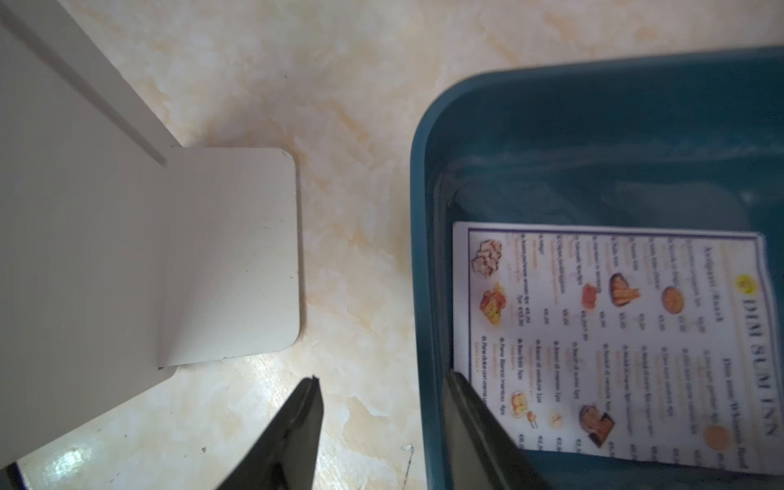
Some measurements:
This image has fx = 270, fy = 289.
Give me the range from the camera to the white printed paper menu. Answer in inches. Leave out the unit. 7.3
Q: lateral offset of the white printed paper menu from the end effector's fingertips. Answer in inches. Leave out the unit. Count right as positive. +6.2
